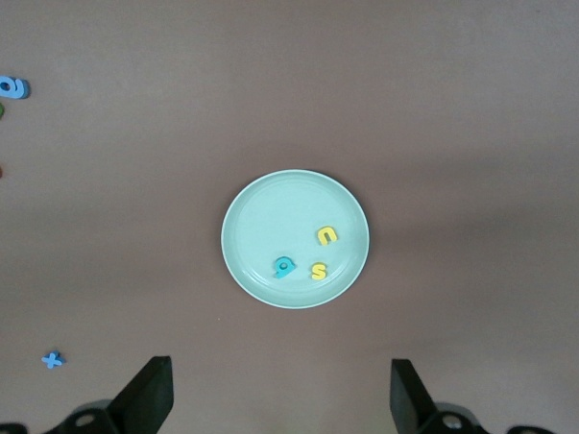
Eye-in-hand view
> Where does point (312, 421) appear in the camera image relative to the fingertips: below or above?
Point (312, 421) appears below the fingertips in the camera image.
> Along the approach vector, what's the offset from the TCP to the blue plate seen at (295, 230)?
358mm more.
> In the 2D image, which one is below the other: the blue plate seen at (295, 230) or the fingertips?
In the 2D image, the fingertips are below the blue plate seen at (295, 230).
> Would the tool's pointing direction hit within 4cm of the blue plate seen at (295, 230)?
Yes.
